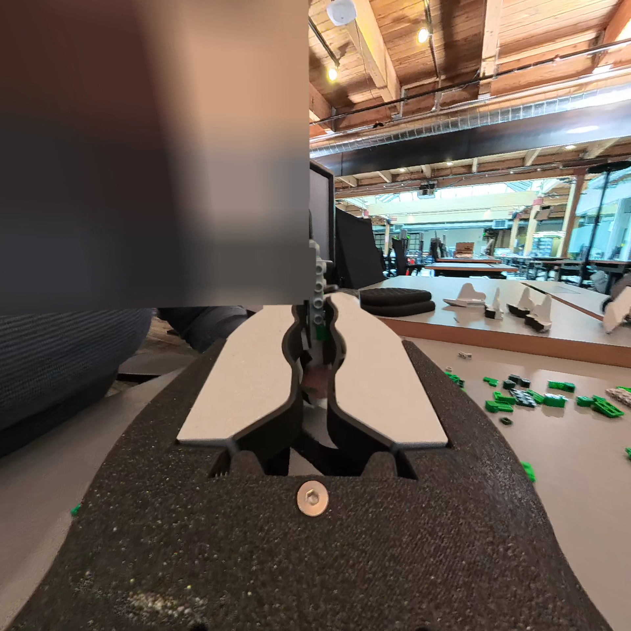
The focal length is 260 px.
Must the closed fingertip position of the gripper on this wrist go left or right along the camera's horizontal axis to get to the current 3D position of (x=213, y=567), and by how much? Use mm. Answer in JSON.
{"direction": "left", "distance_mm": 16}

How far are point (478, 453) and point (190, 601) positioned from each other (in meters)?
0.061

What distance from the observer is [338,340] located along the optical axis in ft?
0.316

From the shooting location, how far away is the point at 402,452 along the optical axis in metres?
0.062

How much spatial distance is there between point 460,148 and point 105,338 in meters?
5.567

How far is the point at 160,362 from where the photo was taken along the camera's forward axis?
0.512 m

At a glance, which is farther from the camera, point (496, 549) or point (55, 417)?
point (55, 417)

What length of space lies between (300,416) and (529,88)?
515.9cm

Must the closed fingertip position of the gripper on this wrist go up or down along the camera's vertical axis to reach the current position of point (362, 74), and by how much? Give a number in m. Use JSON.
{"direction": "up", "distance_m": 3.527}

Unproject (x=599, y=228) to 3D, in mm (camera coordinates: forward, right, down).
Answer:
(4991, 5363, -1639)

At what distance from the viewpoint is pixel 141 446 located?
61 millimetres

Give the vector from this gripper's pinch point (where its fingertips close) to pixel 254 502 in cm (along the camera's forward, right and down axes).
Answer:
(-9.5, -1.1, 4.4)

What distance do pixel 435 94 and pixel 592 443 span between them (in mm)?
5358

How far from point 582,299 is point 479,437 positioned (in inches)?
40.35

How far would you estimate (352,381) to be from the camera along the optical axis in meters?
0.079

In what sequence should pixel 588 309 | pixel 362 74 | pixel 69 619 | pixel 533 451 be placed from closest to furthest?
pixel 69 619, pixel 533 451, pixel 588 309, pixel 362 74

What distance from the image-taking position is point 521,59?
3.581 meters

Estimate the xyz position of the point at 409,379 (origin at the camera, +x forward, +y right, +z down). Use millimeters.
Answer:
(80, 28, 19)

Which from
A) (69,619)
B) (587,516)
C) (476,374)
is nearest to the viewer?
(69,619)

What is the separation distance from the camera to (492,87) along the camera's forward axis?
380.8 centimetres

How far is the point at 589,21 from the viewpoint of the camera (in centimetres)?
302.5

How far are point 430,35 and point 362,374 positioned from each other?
4.485 metres

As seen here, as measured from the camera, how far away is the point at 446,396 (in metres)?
0.075

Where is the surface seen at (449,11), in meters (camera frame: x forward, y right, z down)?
(2.936, 1.482, -3.370)

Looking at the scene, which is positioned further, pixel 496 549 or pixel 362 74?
pixel 362 74

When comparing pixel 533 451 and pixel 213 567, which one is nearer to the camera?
pixel 213 567

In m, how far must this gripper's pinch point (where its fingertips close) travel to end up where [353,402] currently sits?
0.079
